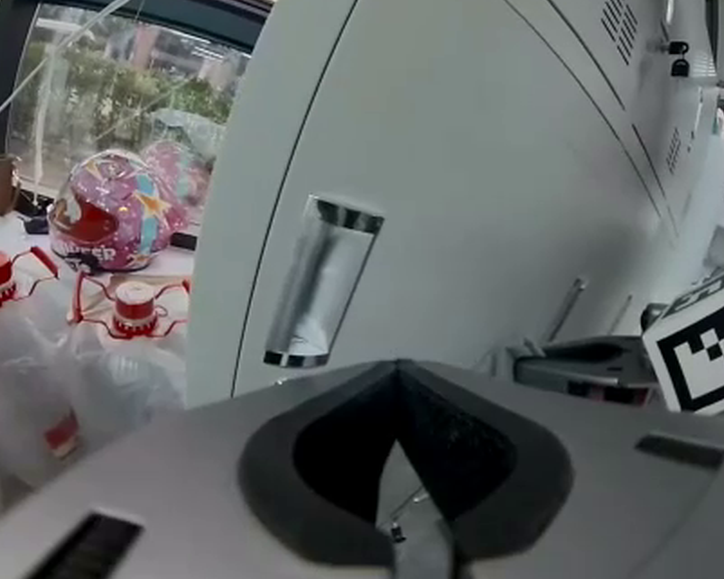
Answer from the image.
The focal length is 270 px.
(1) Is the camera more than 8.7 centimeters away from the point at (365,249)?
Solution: Yep.
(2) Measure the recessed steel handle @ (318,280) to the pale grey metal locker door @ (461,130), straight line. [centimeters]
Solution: 11.5 centimeters.
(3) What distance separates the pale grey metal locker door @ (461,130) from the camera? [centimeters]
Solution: 12.5 centimeters.
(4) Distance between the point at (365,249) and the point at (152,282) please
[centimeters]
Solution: 66.7 centimeters.
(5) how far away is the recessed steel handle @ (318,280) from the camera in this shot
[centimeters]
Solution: 14.9 centimeters.
